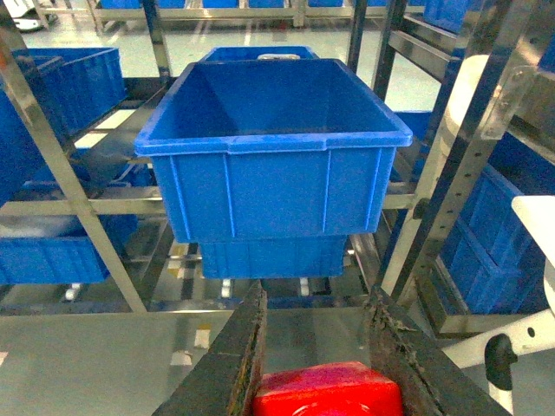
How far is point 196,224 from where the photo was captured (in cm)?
50.1

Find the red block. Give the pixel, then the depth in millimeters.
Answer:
(327, 392), 72 millimeters

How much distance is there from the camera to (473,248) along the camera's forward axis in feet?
2.669

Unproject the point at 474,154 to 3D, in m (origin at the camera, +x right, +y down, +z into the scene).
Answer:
(0.359, -0.113, 0.647)

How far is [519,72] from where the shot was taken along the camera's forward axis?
0.535m

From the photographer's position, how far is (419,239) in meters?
0.844

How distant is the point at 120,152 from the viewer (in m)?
0.812

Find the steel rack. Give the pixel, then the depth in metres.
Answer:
(74, 191), 0.626 metres

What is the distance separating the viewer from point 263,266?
1.015 meters

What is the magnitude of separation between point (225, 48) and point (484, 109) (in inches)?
35.35

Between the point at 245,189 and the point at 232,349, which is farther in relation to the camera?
the point at 245,189

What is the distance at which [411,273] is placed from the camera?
2.997 ft

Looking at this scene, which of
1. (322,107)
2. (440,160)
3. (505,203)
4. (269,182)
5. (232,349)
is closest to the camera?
(232,349)

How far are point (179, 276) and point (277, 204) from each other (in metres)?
0.990

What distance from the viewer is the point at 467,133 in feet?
2.057

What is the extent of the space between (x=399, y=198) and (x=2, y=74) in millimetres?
667

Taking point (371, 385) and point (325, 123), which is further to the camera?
point (325, 123)

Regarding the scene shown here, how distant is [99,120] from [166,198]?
29.60 inches

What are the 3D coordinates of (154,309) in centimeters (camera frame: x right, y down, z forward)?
(-35.7, 26.4, 94.9)
